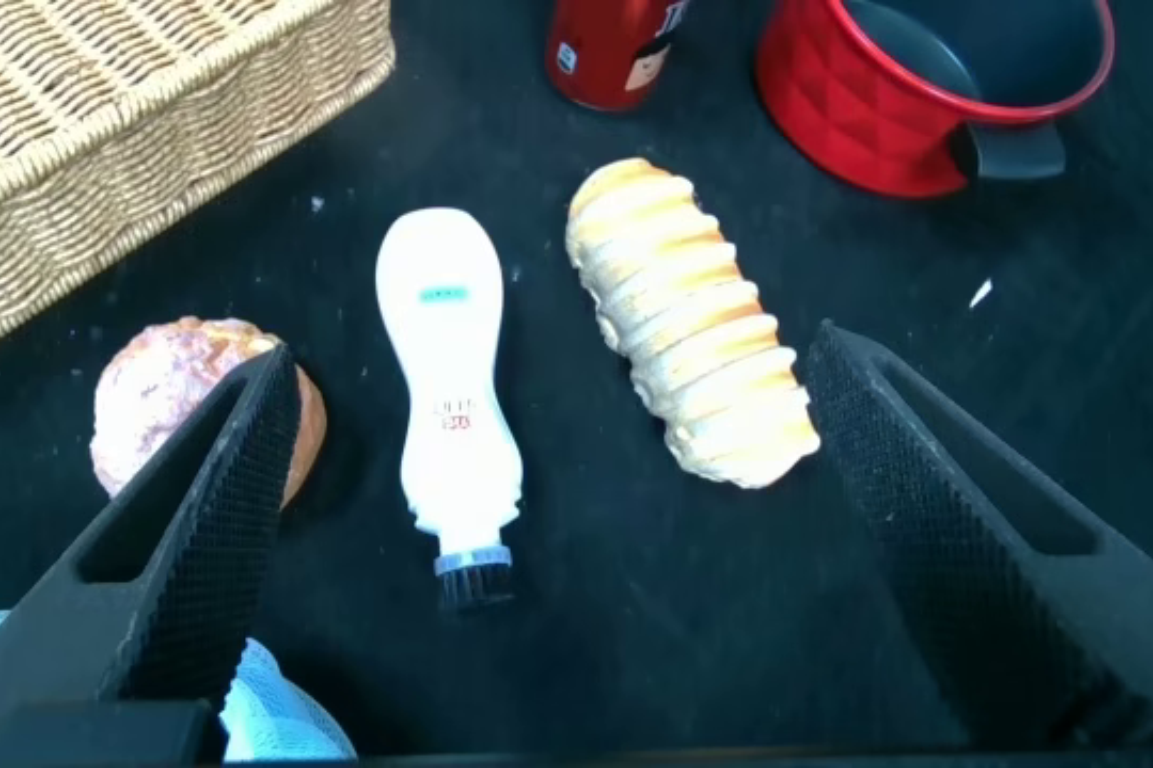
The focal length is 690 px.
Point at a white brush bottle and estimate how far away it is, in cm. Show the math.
Position in the image: (440, 297)
Edge pixels: (429, 209), (479, 604)
Span in the image = sqrt((479 - 429)^2 + (604 - 209)^2) = 398 px
Actual span ≈ 14.8 cm
Distance from the camera = focal length * actual span / span in the image = 690 * 14.8 / 398 = 25.7 cm
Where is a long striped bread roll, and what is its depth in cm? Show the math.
Position in the image: (684, 321)
Edge pixels: (598, 169), (775, 478)
Span in the image = sqrt((775 - 598)^2 + (478 - 169)^2) = 356 px
Actual span ≈ 14.5 cm
Distance from the camera = focal length * actual span / span in the image = 690 * 14.5 / 356 = 28.1 cm
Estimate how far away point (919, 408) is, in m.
0.094
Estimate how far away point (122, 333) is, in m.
0.268
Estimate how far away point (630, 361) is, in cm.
28.3
